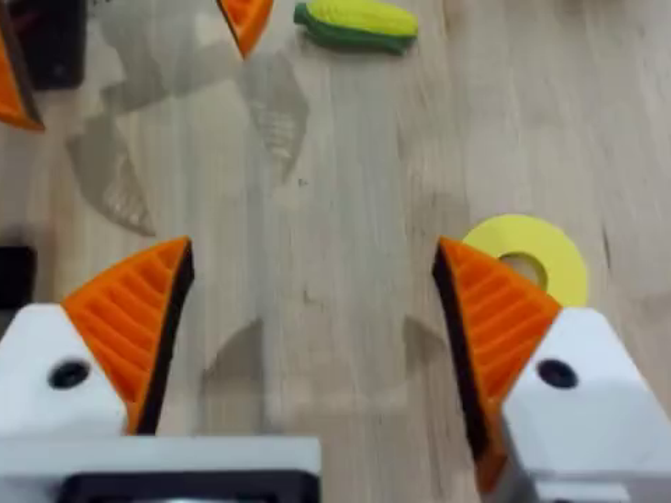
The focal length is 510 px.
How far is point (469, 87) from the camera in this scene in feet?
1.30

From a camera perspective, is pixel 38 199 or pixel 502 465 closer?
pixel 502 465

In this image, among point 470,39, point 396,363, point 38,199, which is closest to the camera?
point 396,363

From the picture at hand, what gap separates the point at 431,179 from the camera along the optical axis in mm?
378

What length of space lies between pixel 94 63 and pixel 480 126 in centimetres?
31.0

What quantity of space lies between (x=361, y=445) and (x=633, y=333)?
195 millimetres

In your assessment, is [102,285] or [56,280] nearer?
[102,285]

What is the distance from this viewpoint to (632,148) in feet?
1.26

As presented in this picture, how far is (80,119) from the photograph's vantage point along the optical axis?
39.0 centimetres

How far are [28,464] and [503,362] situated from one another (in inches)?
5.30

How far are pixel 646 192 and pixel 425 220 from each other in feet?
0.51

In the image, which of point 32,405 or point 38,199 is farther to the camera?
point 38,199

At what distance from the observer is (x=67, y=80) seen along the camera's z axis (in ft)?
1.28

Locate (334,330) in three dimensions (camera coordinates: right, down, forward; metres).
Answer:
(-0.001, 0.054, 0.352)

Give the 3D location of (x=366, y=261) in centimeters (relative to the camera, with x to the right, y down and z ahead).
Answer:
(2.2, 0.7, 36.3)

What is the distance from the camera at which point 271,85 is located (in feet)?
1.30

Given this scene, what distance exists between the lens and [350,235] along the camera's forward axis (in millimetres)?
368

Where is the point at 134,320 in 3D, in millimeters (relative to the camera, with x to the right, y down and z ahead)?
(-67, 23, 166)

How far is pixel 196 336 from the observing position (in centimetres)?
35.0

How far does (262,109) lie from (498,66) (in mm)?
184

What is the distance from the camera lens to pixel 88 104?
15.49 inches

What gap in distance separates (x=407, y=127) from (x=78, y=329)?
29.1cm

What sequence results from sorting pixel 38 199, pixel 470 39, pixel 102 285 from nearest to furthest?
pixel 102 285, pixel 38 199, pixel 470 39
